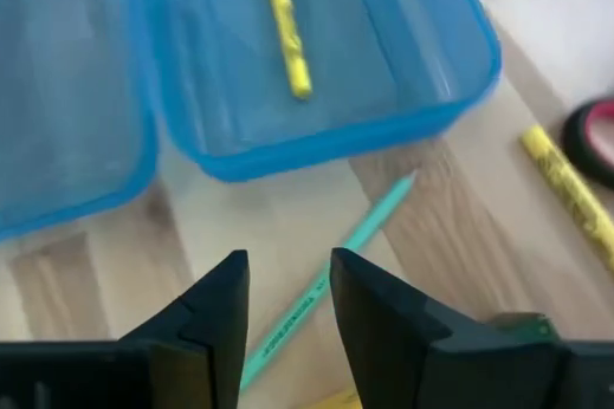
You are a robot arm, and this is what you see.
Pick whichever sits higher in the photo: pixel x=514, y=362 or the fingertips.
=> The fingertips
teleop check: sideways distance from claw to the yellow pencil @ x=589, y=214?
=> 135 mm right
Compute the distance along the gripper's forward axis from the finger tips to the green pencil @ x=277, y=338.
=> 40 mm
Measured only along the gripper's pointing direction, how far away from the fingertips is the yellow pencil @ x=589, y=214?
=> 55 mm
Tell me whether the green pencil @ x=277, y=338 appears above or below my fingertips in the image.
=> Below
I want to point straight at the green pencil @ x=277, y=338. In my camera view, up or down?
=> Down
